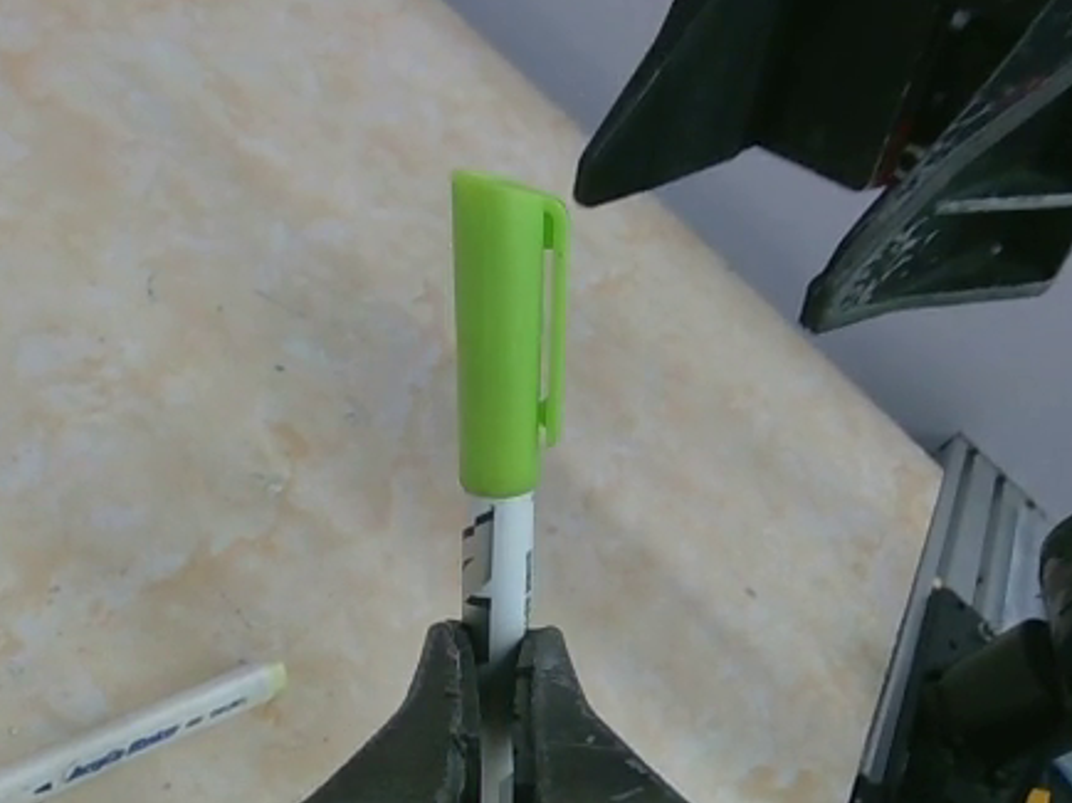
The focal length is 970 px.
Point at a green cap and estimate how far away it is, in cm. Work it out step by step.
Location: (512, 223)
Edge pixels: (510, 181), (510, 495)
Size in the image = 495 - 181 = 314 px
Physical size: about 4.0 cm
Depth = focal length * physical size / size in the image = 970 * 4.0 / 314 = 12.4 cm
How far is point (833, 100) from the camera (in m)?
0.261
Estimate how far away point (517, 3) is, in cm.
72.2
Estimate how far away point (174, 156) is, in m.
0.436
